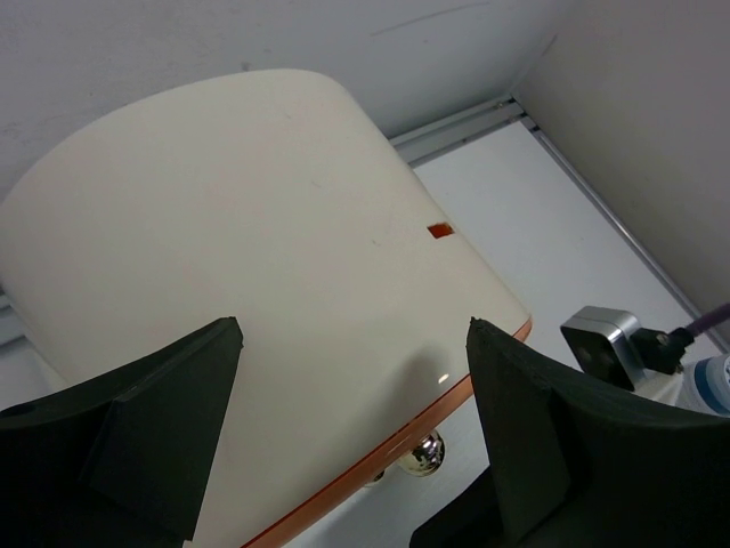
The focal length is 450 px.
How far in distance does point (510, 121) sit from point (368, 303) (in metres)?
0.596

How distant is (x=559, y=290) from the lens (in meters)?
0.538

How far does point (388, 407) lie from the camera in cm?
15.2

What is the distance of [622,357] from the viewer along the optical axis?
9.24 inches

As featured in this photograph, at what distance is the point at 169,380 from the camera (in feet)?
0.326

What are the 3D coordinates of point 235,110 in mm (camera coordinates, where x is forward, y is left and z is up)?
(192, 58, 71)

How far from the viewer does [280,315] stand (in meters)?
0.159

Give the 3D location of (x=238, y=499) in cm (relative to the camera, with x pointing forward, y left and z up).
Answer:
(13.7, 4.0, -7.0)

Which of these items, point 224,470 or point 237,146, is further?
point 237,146

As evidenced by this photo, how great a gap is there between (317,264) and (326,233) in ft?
0.047

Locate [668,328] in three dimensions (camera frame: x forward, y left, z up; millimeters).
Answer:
(569, -386, -69)

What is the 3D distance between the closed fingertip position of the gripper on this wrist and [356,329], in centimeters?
1.1

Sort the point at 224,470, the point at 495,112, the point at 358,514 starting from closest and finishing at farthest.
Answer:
1. the point at 224,470
2. the point at 358,514
3. the point at 495,112

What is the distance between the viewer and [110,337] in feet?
0.533

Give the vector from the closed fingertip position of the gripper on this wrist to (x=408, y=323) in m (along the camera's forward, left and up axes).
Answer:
(0.017, -0.021, 0.000)

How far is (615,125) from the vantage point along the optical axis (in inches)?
25.48

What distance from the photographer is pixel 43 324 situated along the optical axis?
6.85 inches

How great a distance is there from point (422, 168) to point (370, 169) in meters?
0.366

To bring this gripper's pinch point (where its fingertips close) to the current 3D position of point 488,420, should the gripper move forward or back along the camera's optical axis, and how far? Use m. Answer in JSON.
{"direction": "back", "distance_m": 0.025}

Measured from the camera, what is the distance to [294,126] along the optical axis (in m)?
0.198

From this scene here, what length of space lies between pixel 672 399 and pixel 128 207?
0.920 feet

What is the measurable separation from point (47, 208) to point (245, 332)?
9.5 centimetres

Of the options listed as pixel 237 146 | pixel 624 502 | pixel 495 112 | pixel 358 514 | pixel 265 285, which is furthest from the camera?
pixel 495 112

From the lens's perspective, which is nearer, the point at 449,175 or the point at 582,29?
the point at 449,175

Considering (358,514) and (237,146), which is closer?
(237,146)

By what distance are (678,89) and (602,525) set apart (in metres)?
0.678

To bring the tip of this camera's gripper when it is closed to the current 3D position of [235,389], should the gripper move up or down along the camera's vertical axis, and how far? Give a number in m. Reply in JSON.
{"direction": "down", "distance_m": 0.020}
